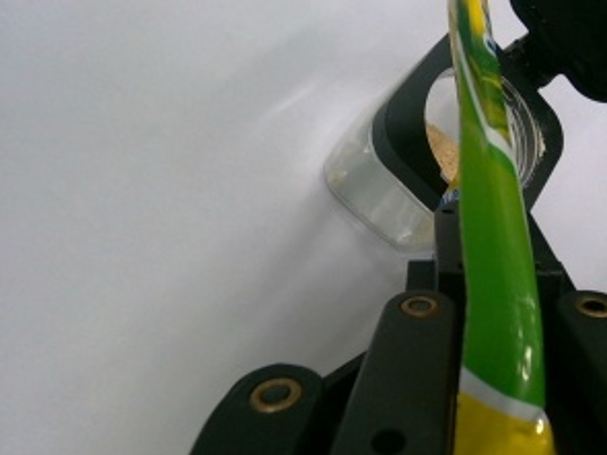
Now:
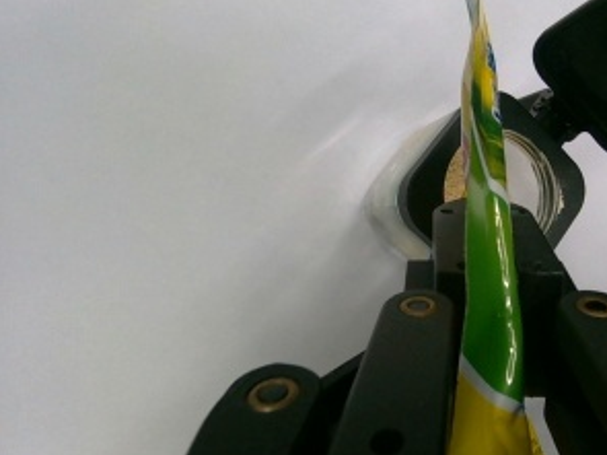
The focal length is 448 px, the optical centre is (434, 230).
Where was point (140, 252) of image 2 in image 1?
[46, 214]
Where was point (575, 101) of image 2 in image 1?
[549, 40]
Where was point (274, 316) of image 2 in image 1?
[219, 297]
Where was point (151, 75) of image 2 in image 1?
[71, 9]
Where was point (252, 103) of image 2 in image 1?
[196, 55]
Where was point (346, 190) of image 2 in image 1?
[303, 157]
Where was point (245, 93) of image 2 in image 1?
[188, 43]
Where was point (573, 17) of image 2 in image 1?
out of view
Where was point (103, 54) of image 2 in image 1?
out of view
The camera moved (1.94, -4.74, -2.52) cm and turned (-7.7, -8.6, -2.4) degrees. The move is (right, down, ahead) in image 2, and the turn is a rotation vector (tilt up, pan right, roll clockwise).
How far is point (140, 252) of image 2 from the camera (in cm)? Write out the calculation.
In image 1: (46, 214)
Lens distortion: small
Without the rotation = (46, 214) rotated by (7.7, 8.6, 2.4) degrees = (148, 144)
Disparity in y = 144 − 252 = -108 px
Pixels from centre = 144 − 230 = -86 px
Depth = (focal length × move down − pixels from centre × move ahead) / disparity = (448 × (-4.74) − (-86) × (-2.52)) / (-108) = (-2123.52 − 216.72) / (-108) = -2340.24 / (-108) = 21.7 cm
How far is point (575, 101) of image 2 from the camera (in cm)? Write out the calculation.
In image 1: (549, 40)
Lens distortion: small
Without the rotation = (549, 40) rotated by (7.7, 8.6, 2.4) degrees = (646, -42)
Disparity in y = -42 − 101 = -143 px
Pixels from centre = -42 − 230 = -272 px
Depth = (focal length × move down − pixels from centre × move ahead) / disparity = (448 × (-4.74) − (-272) × (-2.52)) / (-143) = (-2123.52 − 685.44) / (-143) = -2808.96 / (-143) = 19.6 cm
